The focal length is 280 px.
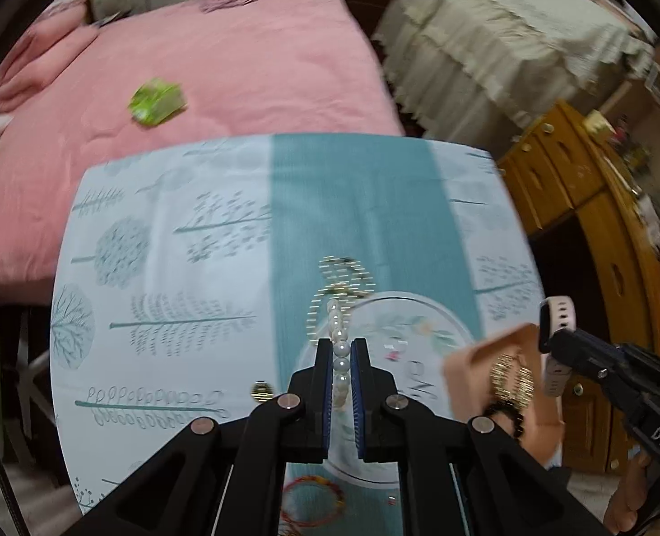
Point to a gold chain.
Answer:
(342, 279)

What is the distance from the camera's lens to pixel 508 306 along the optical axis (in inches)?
11.85

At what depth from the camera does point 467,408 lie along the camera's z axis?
0.217m

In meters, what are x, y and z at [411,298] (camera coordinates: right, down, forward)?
(0.085, 0.031, 0.284)

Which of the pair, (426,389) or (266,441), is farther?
(426,389)

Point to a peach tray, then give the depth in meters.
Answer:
[478,369], 0.263 meters

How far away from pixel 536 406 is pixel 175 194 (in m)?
0.522

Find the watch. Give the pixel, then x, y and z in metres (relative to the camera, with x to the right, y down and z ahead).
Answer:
[559,329], at (0.123, 0.031, 0.108)

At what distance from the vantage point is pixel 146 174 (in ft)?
0.958

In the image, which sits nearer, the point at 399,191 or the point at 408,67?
the point at 399,191

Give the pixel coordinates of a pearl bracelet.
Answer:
[338, 329]

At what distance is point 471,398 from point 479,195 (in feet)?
0.946

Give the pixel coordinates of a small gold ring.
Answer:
[261,390]

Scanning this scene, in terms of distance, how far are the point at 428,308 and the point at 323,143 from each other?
0.247 metres

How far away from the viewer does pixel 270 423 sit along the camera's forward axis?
68 mm

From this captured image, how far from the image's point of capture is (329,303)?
0.881 ft

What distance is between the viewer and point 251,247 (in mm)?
278

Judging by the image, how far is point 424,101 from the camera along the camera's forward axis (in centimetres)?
117.5

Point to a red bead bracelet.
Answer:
[313,500]

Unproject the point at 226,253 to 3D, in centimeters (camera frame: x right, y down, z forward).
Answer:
(-10.5, -1.5, 27.1)

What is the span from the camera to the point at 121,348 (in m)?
0.217

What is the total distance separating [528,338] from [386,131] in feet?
1.621

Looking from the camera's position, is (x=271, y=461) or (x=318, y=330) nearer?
(x=271, y=461)
